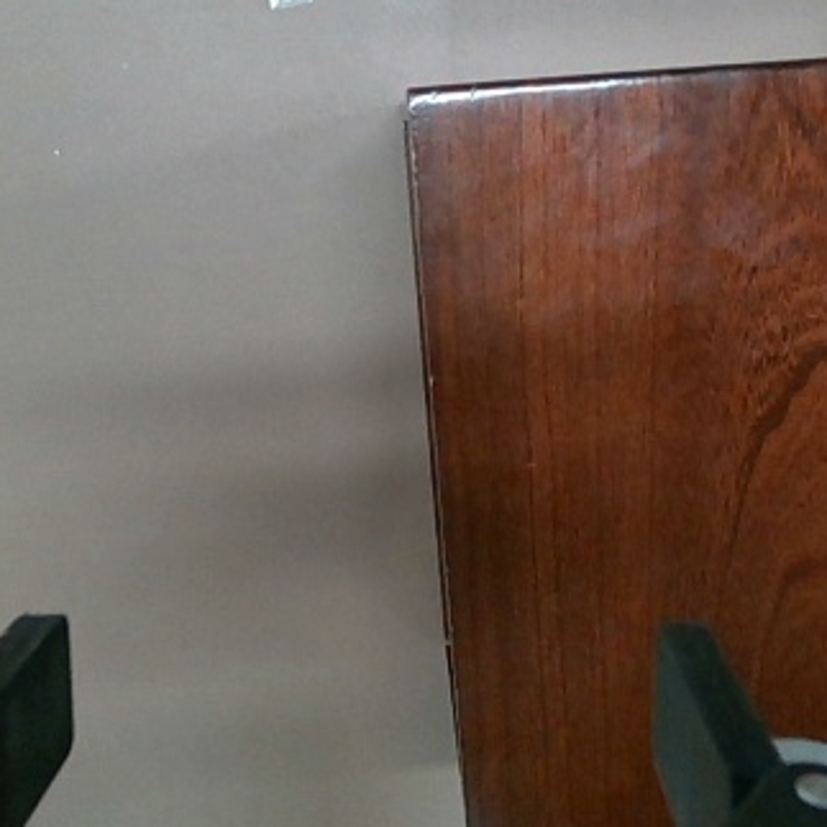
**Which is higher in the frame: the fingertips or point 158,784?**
the fingertips

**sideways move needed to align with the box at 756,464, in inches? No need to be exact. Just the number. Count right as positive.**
6

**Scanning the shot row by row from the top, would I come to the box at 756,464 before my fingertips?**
yes

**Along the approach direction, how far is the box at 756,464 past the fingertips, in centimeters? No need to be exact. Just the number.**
23

